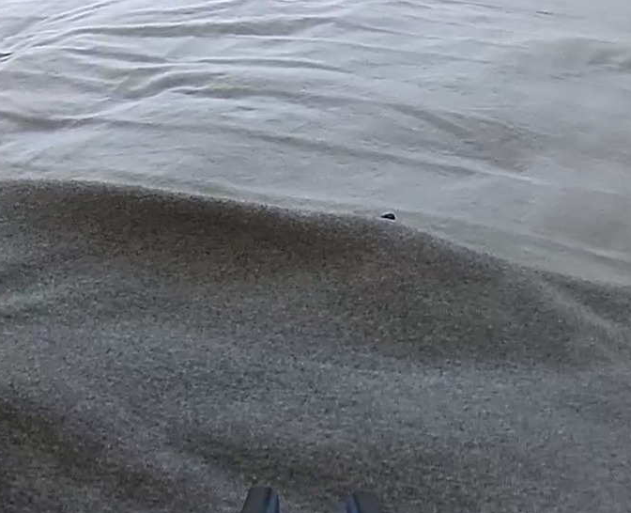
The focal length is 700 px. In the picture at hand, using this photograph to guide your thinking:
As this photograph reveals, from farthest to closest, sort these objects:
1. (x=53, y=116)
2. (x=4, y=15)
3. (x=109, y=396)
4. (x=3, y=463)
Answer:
1. (x=4, y=15)
2. (x=53, y=116)
3. (x=109, y=396)
4. (x=3, y=463)

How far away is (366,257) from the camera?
24.7 cm

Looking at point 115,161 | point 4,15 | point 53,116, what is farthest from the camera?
point 4,15

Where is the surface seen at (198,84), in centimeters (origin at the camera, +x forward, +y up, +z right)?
(43.1, 11.0, -7.3)

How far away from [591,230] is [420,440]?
169 millimetres

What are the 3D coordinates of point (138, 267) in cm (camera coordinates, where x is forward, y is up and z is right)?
(24.5, -0.3, -6.3)

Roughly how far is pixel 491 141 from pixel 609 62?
0.226 metres

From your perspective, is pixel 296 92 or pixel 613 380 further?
pixel 296 92

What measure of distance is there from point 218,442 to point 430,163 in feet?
0.704

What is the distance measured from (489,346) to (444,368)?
0.064 ft

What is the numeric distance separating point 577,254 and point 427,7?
40.9 centimetres

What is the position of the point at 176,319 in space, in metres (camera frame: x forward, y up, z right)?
(0.226, -0.020, -0.045)

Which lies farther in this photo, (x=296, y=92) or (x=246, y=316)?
(x=296, y=92)

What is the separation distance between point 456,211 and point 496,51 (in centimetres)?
25.9

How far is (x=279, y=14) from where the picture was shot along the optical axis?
567mm

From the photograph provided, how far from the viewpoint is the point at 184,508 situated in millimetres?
159

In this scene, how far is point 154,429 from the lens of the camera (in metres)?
0.180

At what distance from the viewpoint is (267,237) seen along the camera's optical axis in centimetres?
25.4

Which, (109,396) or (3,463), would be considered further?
(109,396)

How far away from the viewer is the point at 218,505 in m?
0.161

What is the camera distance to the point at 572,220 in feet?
1.027

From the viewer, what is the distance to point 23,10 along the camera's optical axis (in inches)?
24.06

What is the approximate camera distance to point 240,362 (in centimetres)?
21.0
